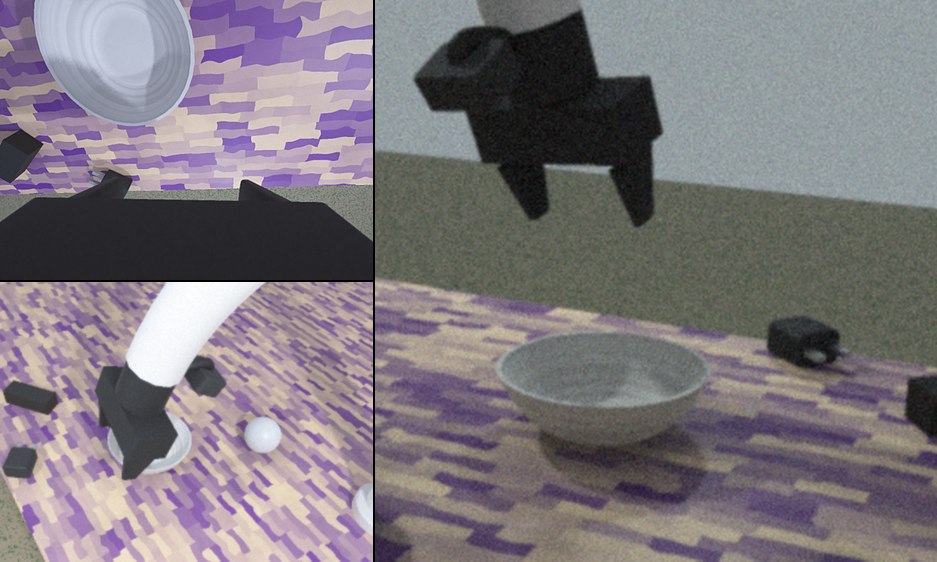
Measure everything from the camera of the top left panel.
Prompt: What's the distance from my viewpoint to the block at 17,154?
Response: 232mm

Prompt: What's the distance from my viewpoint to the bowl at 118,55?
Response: 176mm

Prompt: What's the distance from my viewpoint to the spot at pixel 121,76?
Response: 186mm

